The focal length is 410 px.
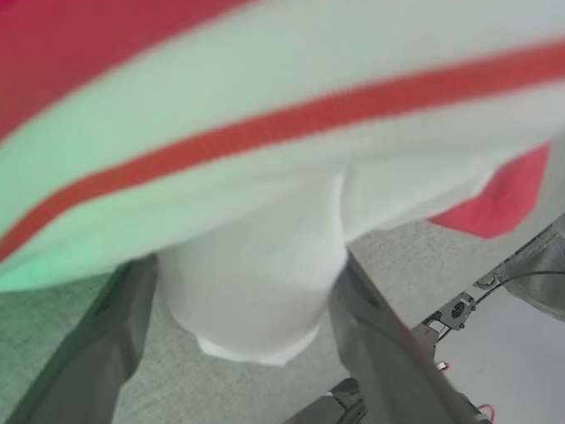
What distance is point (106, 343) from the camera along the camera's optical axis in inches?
2.79

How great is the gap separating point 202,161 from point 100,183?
0.016 meters

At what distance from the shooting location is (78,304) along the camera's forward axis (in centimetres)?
9.4

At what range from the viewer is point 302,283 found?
0.286ft

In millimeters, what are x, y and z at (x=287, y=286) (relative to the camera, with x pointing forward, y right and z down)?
(87, 1, 15)

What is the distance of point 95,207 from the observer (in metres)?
0.061

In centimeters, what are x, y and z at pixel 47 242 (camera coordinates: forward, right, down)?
(6.5, -3.9, 0.5)

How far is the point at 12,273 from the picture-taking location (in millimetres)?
69

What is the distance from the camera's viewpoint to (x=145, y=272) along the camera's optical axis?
8.7 centimetres

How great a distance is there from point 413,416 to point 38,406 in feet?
0.184

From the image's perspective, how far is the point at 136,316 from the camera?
0.261 feet

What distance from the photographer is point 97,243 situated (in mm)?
69

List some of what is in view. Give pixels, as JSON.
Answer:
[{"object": "garment", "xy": [246, 104]}]

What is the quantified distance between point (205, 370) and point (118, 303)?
2.49 inches
